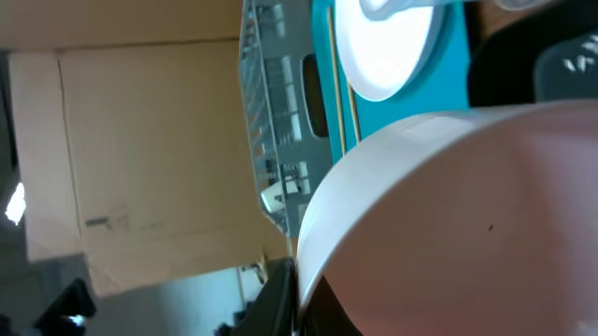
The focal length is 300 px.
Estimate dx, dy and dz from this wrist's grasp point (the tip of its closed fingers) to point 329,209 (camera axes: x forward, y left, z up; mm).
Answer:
(-7, -10, 23)

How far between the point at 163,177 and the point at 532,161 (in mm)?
1110

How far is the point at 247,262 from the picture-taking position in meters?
1.13

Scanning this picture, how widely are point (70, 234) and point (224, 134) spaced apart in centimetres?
62.8

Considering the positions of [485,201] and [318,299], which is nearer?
[318,299]

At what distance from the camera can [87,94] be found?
40.14 inches

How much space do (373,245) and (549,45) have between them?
0.16 metres

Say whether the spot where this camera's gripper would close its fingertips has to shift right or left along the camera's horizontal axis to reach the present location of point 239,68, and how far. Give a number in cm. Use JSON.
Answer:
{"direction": "left", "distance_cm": 18.3}

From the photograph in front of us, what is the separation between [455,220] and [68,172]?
1229 millimetres

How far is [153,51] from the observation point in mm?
1041

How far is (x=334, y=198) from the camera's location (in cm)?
9.0

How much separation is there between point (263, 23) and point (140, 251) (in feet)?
3.01

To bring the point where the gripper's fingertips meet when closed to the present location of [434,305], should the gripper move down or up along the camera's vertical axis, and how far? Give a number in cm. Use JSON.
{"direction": "down", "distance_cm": 2.7}

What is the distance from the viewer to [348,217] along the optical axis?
72mm

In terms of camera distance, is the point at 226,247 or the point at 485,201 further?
the point at 226,247

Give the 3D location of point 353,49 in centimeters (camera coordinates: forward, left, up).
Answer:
(38.0, -7.2, 14.7)

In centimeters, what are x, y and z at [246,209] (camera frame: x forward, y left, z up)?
(111.7, 18.4, -15.7)

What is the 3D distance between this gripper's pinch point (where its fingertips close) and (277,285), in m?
0.02

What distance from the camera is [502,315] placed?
125 mm

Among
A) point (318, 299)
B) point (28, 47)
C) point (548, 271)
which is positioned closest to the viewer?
point (318, 299)

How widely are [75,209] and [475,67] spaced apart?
1.23m

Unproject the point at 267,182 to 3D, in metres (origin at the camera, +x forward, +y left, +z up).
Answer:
(1.013, 0.095, -0.052)

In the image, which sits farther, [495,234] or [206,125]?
[206,125]

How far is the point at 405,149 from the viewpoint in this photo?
79 millimetres

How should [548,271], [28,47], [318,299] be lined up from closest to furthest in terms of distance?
[318,299], [548,271], [28,47]

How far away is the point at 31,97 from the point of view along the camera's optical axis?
0.99m

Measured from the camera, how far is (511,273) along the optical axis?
12.6cm
